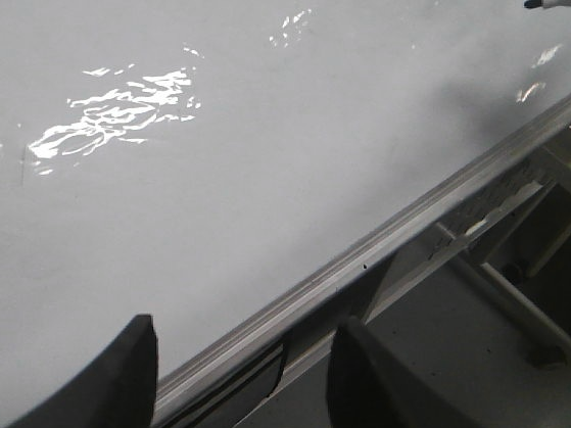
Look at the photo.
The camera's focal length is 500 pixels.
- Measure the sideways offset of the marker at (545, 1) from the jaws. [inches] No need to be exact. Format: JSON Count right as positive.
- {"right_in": 6}
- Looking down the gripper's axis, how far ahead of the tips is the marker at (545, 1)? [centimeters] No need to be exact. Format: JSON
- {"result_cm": 16}
